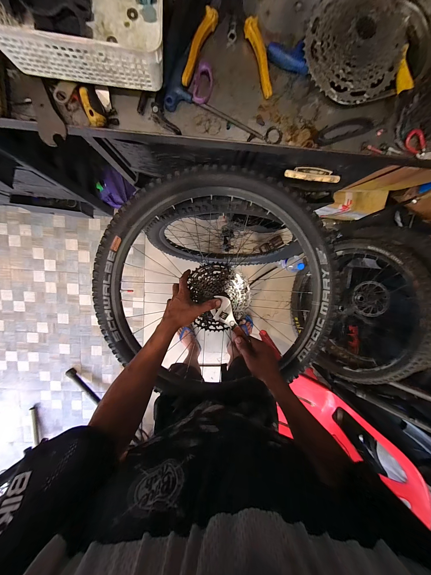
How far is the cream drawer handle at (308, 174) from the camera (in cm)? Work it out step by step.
Endpoints: (284, 172), (340, 177)
Real span: about 14.2 cm
Apparent span = sqrt((340 - 284)^2 + (177 - 172)^2) = 56 px
Focal length: about 210 px
Distance = focal length * real span / apparent span = 210 * 14.2 / 56 = 53.2 cm
